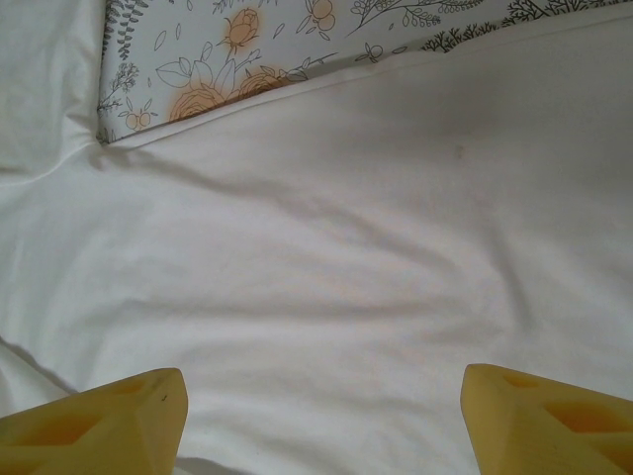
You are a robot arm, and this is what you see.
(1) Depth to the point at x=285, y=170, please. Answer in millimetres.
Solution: The camera is 196 millimetres from the point at x=285, y=170.
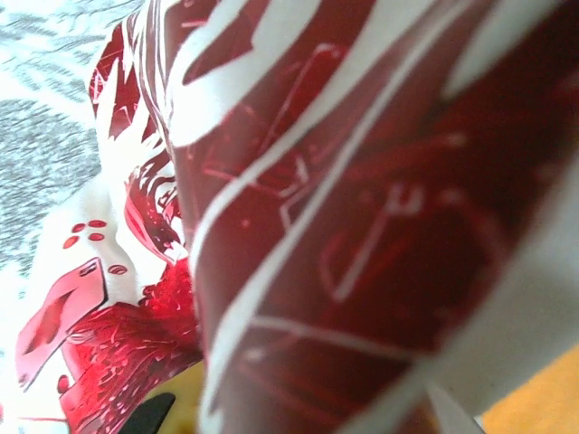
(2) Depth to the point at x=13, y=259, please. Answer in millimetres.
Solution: The camera is 155 millimetres from the point at x=13, y=259.
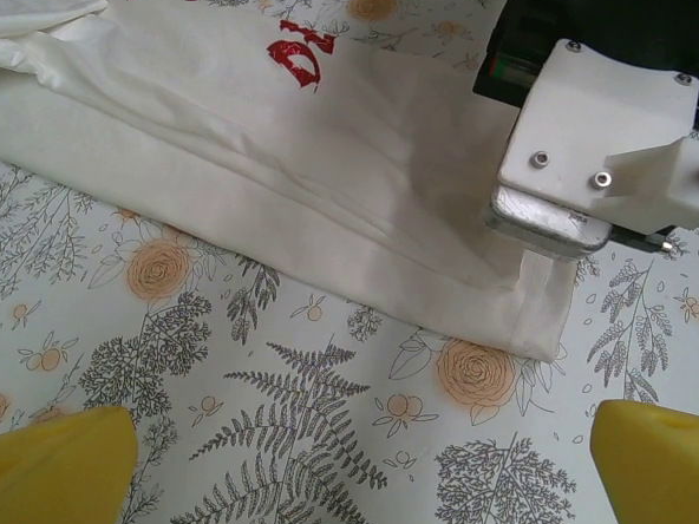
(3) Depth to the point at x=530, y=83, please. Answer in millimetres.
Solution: The camera is 183 millimetres from the point at x=530, y=83.
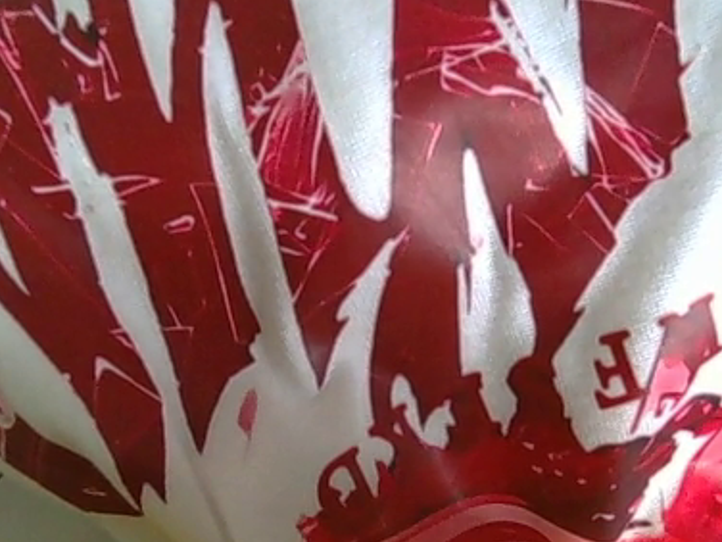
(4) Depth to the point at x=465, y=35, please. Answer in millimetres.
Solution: The camera is 73 millimetres from the point at x=465, y=35.
